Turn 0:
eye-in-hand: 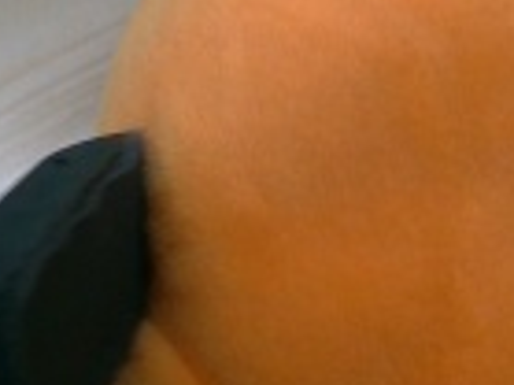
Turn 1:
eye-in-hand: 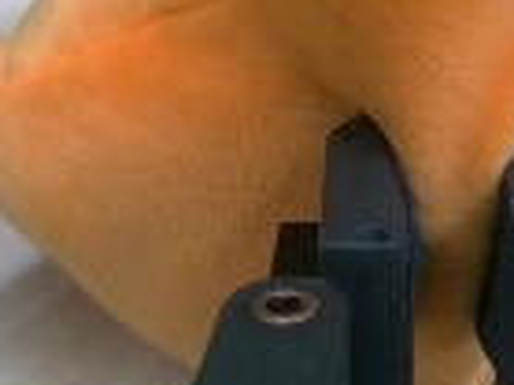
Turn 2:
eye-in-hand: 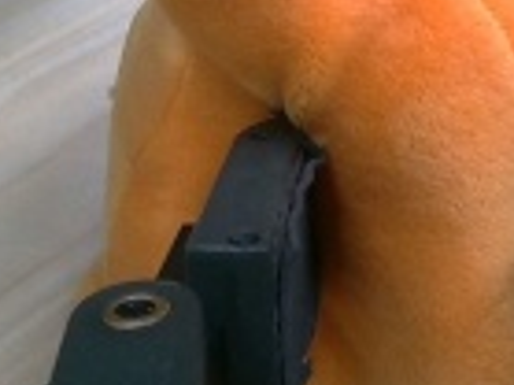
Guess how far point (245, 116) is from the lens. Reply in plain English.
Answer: Maybe 0.103 meters.
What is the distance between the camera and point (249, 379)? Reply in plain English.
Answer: It's roughly 0.078 meters from the lens.
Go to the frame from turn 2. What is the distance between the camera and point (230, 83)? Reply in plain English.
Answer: I'd estimate 0.101 meters.
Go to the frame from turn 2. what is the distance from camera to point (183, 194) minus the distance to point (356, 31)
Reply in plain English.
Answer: 0.024 meters.
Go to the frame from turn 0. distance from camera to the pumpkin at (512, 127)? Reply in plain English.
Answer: 0.081 meters from the camera.
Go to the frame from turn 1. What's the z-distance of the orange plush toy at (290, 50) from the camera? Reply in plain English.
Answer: Maybe 0.104 meters.
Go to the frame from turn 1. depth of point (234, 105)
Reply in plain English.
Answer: 0.110 meters or so.
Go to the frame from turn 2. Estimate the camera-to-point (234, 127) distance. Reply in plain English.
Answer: Roughly 0.104 meters.
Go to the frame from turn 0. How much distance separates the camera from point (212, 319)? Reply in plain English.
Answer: That's 0.091 meters.
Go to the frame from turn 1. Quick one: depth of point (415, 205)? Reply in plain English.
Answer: It's roughly 0.092 meters from the lens.
